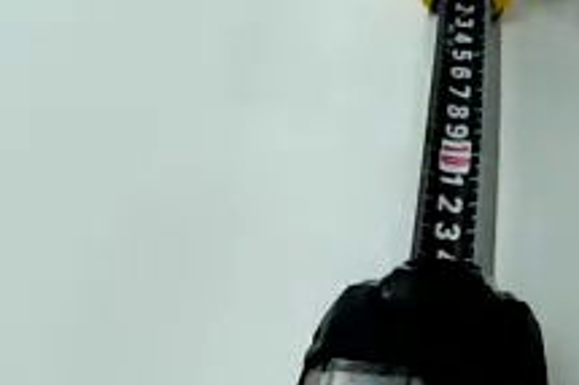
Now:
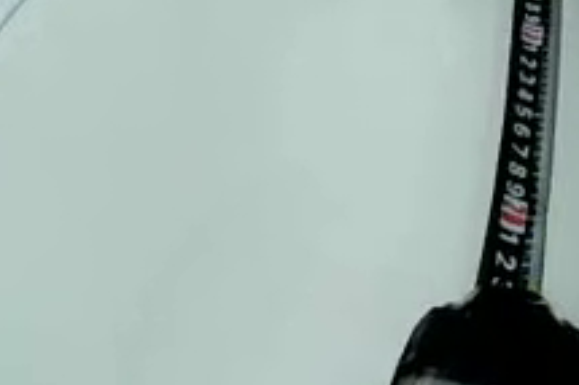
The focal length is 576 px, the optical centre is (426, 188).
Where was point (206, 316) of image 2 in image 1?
[145, 331]
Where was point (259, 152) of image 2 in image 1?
[194, 157]
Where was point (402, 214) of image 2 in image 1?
[342, 213]
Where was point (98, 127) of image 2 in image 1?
[34, 142]
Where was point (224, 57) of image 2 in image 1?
[158, 62]
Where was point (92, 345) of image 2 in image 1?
[34, 368]
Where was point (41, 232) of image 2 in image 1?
out of view
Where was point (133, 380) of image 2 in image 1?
out of view
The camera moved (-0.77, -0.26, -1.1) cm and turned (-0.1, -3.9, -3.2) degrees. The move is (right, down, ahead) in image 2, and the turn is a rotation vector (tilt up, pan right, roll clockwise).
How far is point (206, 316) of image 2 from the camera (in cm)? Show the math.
Same point in image 1: (145, 331)
Lens distortion: too large to triangulate
Depth ≈ 19.9 cm
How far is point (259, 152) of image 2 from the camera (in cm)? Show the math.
Same point in image 1: (194, 157)
Lens distortion: too large to triangulate
Depth ≈ 24.0 cm
